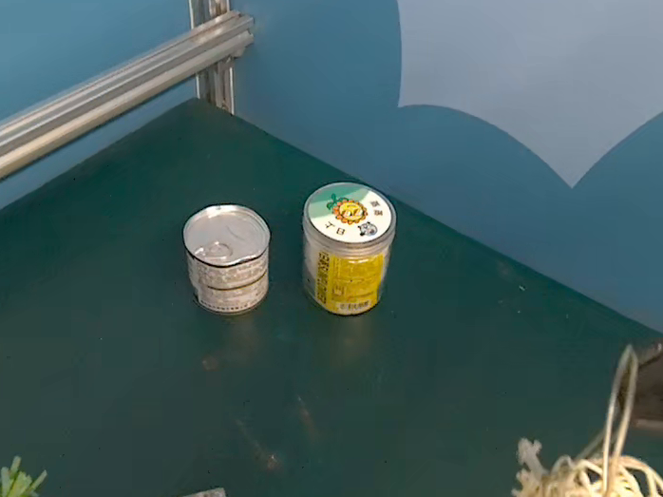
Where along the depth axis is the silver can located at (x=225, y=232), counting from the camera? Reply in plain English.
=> From where the picture was taken, the silver can located at (x=225, y=232) is about 55.8cm away.
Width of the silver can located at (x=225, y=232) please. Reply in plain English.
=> Width-wise, the silver can located at (x=225, y=232) comes in at 6.8cm.
